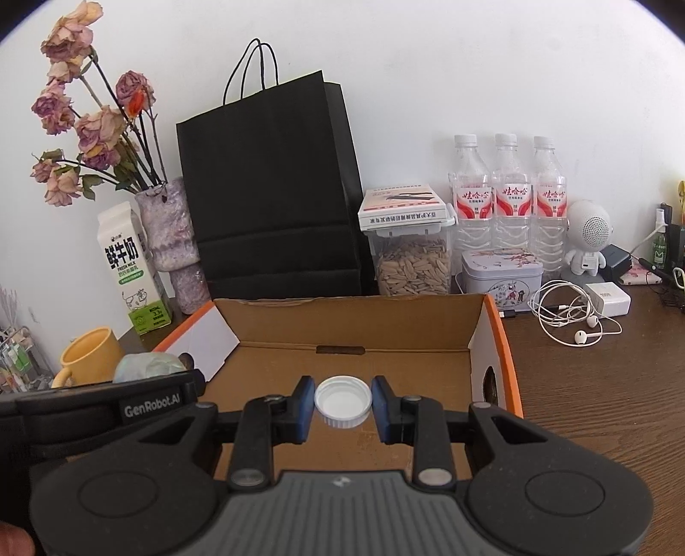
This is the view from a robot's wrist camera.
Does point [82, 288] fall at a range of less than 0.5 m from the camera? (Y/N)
N
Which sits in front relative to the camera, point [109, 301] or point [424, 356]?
point [424, 356]
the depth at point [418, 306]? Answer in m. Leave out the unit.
0.315
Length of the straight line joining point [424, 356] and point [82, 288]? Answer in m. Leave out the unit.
1.024
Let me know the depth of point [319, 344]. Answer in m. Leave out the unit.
0.375
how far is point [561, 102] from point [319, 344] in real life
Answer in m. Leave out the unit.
0.518
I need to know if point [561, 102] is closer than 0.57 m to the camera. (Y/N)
Y
